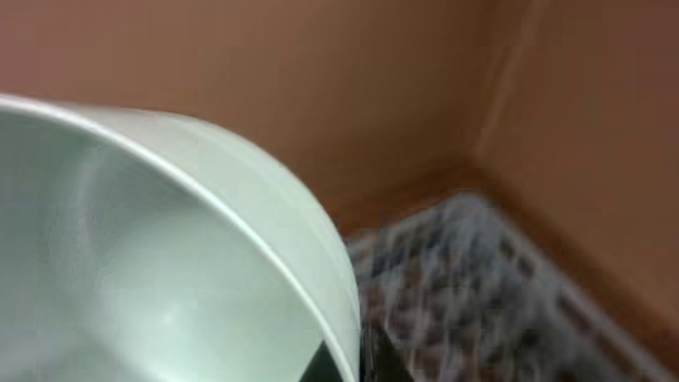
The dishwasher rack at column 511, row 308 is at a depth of 48.4 cm.
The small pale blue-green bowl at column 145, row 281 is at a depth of 12.6 cm.
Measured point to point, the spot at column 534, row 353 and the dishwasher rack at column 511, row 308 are 5.5 cm apart.
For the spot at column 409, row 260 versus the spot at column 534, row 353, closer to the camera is the spot at column 534, row 353.
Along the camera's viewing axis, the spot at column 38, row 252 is 11.1 cm out.
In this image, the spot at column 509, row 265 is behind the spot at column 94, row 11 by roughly 20.0 cm.
